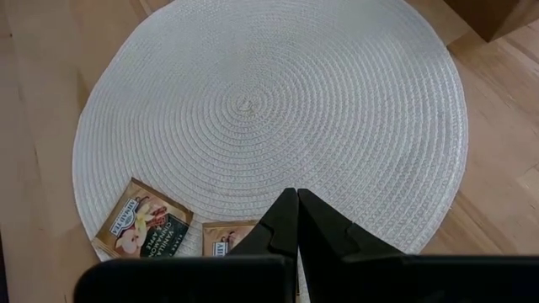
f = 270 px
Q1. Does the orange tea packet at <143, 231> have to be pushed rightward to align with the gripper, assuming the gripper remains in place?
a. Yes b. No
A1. a. Yes

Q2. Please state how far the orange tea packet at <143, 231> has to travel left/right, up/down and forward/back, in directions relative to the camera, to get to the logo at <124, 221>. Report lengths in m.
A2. left by 0.02 m, up by 0.01 m, forward by 0.01 m

